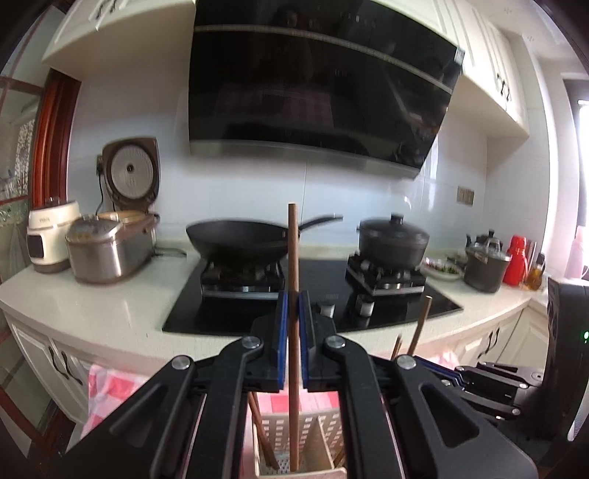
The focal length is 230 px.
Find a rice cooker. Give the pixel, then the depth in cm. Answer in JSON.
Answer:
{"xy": [110, 247], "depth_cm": 46.4}

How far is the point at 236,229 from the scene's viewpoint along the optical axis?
698mm

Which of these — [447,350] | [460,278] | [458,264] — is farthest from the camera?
[458,264]

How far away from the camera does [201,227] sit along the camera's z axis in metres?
0.622

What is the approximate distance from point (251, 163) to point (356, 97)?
0.451 metres

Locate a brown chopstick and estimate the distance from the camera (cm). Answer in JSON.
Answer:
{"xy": [293, 254], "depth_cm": 12.9}

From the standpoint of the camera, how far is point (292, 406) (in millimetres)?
111

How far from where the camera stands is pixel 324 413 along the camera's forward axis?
21.1 centimetres

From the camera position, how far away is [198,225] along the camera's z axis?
614 millimetres

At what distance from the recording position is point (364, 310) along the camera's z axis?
495 millimetres

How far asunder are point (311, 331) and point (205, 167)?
84.9cm

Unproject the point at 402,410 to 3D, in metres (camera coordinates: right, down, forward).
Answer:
(0.033, 0.051, 0.049)

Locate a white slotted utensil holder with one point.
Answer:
(302, 431)

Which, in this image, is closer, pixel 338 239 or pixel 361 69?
pixel 361 69

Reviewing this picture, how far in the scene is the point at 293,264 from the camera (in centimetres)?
12.8

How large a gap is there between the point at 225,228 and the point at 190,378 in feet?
2.155

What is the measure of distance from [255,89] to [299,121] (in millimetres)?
177

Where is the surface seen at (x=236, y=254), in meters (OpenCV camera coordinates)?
(-0.128, 0.027, 0.500)

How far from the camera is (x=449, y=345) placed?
1.542 feet

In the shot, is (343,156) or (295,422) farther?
(343,156)
